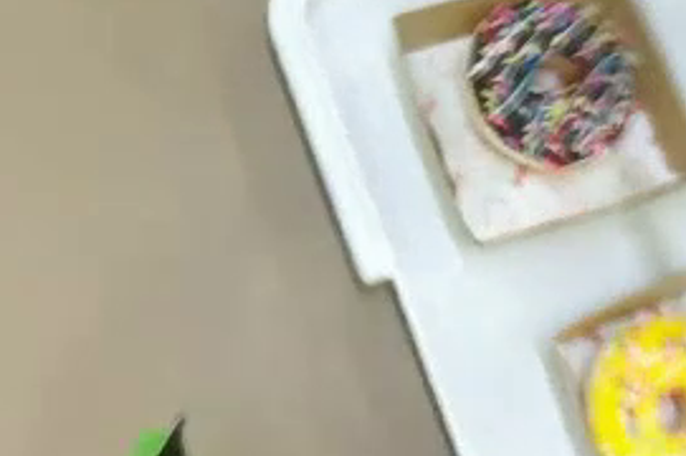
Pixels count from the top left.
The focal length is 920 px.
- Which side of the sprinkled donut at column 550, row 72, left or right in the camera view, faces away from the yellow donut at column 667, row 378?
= left
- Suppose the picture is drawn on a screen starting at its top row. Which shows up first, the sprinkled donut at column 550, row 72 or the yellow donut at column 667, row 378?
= the sprinkled donut
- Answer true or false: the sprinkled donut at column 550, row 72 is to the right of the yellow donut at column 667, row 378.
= false
